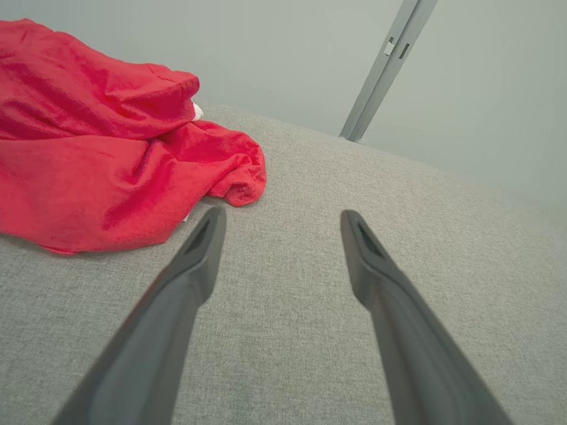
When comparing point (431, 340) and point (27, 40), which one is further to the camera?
point (27, 40)

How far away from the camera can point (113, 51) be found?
0.481 meters

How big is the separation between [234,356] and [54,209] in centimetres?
13.4

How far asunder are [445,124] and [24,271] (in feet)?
2.779

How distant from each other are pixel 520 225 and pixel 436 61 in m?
0.417

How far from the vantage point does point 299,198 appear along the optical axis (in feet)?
0.913

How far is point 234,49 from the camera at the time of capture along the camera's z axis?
52.7cm

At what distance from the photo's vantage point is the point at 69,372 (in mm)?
134

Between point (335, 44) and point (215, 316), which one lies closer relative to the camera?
point (215, 316)

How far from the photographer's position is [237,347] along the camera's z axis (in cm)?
16.8

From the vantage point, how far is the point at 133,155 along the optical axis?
0.201 meters

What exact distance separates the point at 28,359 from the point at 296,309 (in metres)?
0.148

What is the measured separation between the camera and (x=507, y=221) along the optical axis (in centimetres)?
39.9

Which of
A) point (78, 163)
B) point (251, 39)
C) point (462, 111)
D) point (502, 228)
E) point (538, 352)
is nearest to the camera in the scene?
point (78, 163)

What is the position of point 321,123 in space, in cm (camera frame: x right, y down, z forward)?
(8.9, -21.2, 68.3)

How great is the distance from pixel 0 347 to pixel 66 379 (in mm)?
36

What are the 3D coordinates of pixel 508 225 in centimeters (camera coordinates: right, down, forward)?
(30.3, 1.7, 39.0)

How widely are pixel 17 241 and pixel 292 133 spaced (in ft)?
1.032

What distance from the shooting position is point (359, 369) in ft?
0.606

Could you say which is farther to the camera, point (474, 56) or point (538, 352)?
point (474, 56)

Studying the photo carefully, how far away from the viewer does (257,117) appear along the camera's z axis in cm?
39.6

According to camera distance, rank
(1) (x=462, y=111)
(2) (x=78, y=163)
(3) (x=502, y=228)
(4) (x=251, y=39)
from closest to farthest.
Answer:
1. (2) (x=78, y=163)
2. (3) (x=502, y=228)
3. (4) (x=251, y=39)
4. (1) (x=462, y=111)

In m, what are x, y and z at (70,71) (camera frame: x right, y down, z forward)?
(-0.155, -0.103, 0.195)
